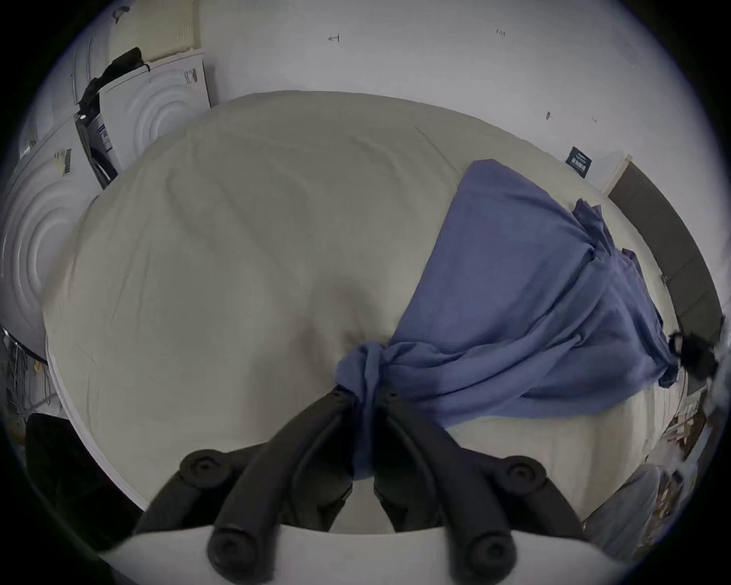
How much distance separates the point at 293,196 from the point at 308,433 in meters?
0.193

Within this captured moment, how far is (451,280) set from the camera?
16.2 centimetres

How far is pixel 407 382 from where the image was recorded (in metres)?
0.127

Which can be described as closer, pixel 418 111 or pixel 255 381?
pixel 255 381

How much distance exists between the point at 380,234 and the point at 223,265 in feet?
0.412

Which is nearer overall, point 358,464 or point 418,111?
point 358,464

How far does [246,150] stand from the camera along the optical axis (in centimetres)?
24.2

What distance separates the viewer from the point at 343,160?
230 millimetres

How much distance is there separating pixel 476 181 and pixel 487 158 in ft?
0.549

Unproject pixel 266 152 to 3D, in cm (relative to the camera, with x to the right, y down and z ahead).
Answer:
(-13.8, -19.6, 23.8)

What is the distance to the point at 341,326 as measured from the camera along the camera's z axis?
0.423 feet

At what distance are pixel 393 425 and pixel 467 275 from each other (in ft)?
0.453

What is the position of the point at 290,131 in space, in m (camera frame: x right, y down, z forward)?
(-0.130, -0.277, 0.286)

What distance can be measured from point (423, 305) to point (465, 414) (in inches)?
3.26

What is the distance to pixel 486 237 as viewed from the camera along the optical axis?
0.187 metres

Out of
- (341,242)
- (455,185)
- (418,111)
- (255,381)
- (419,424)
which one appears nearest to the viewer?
(419,424)

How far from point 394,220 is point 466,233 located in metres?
0.071

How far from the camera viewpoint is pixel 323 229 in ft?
0.543

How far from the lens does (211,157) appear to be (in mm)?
237

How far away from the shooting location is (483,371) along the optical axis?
0.423 ft

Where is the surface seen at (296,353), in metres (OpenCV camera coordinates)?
(-0.040, 0.035, 0.118)

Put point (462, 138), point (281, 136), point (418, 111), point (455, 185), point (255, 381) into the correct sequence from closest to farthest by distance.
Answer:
point (255, 381), point (455, 185), point (281, 136), point (462, 138), point (418, 111)

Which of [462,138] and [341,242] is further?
[462,138]
